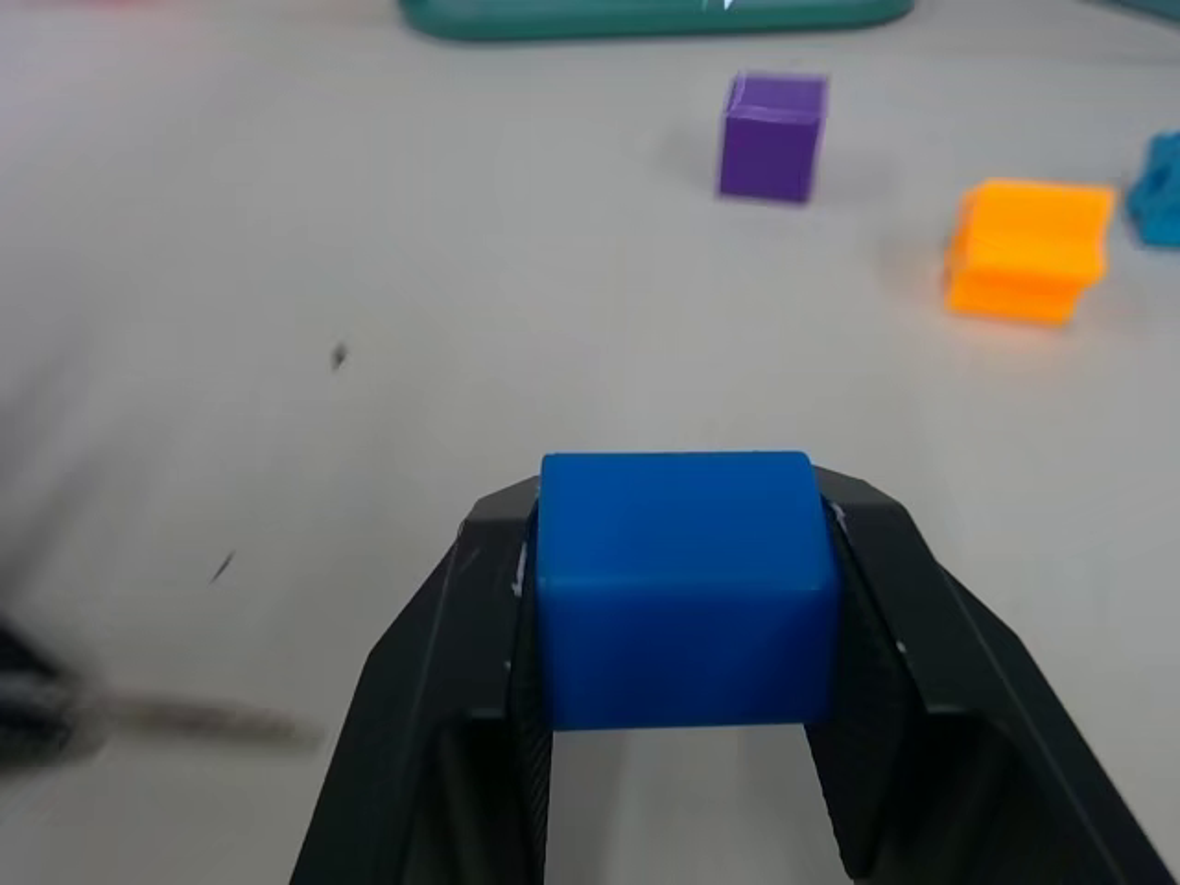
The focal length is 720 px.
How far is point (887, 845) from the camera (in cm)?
6.3
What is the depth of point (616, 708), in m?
0.076
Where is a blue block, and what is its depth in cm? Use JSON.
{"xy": [675, 587], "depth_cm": 6.8}
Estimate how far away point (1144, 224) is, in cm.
22.1
